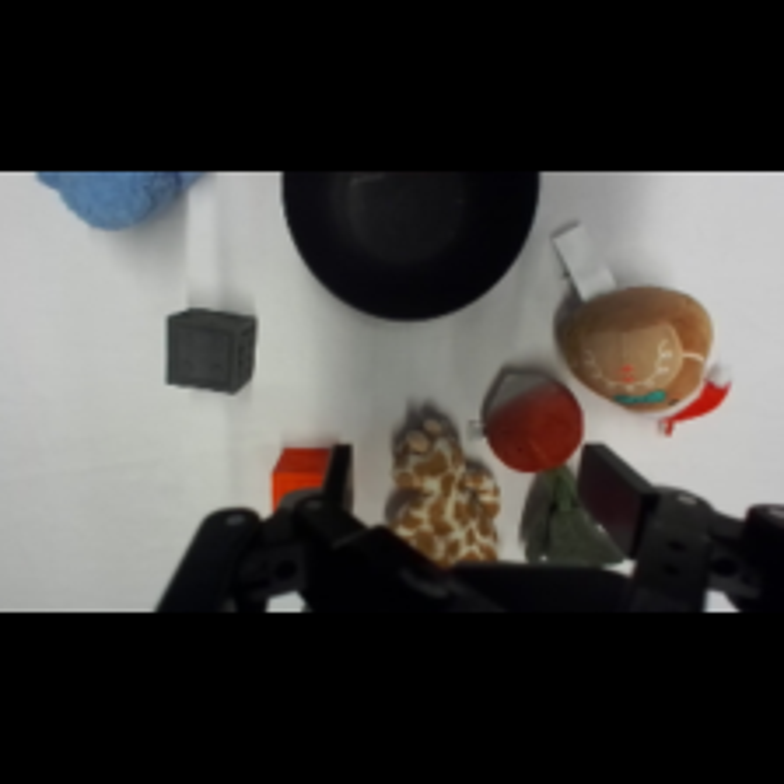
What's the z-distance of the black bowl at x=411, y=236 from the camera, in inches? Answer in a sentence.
Seen from the camera, the black bowl at x=411, y=236 lies at a depth of 14.0 in.

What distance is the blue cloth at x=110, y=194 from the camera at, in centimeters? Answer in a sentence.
In this image, the depth of the blue cloth at x=110, y=194 is roughly 27.5 cm.

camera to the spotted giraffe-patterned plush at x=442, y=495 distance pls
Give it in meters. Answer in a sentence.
Measured from the camera, the spotted giraffe-patterned plush at x=442, y=495 is 0.372 m away.

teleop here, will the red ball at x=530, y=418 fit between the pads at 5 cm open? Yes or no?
No.

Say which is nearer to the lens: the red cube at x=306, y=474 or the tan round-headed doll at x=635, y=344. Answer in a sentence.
For the red cube at x=306, y=474 versus the tan round-headed doll at x=635, y=344, closer to the camera is the tan round-headed doll.

